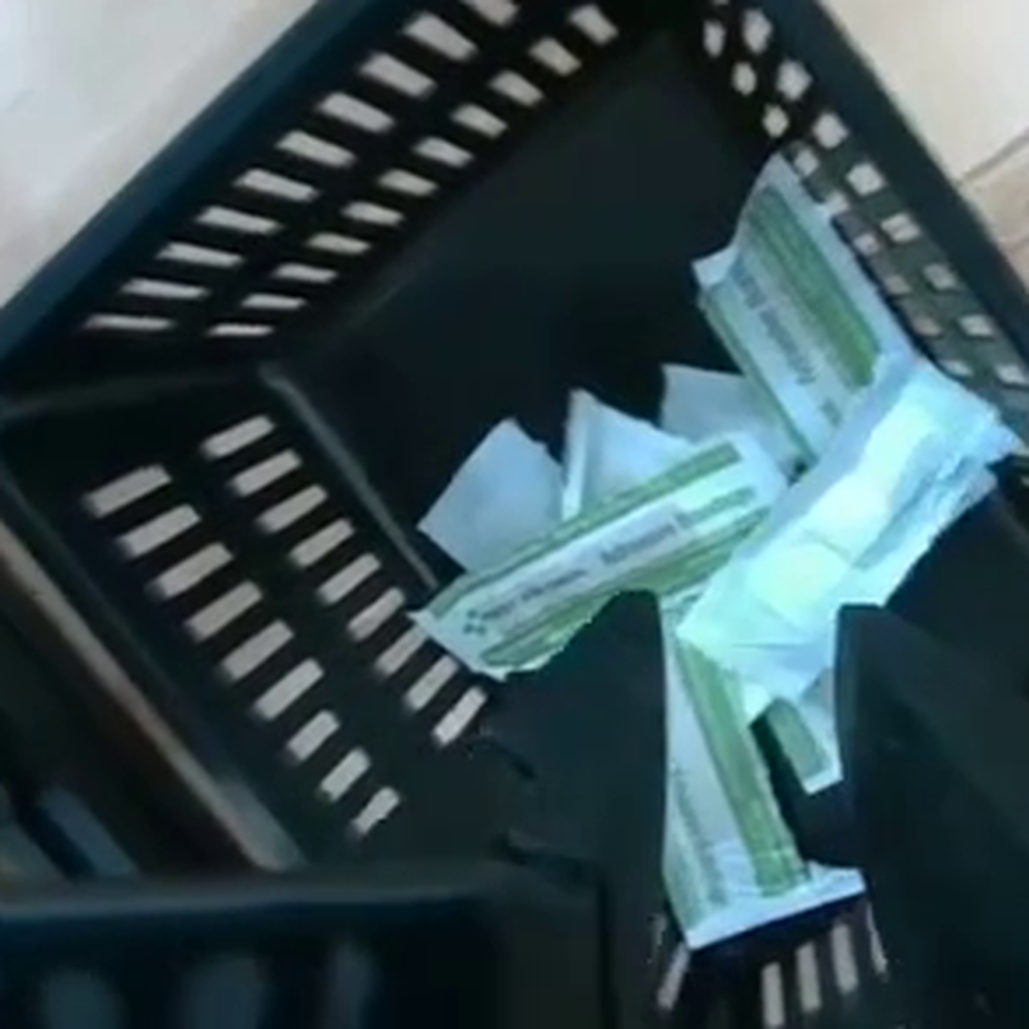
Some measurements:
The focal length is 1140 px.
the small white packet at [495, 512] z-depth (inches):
7.1
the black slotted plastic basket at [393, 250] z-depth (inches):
6.8
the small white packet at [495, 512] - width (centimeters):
2.3
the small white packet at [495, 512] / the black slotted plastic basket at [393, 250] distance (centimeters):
4.4
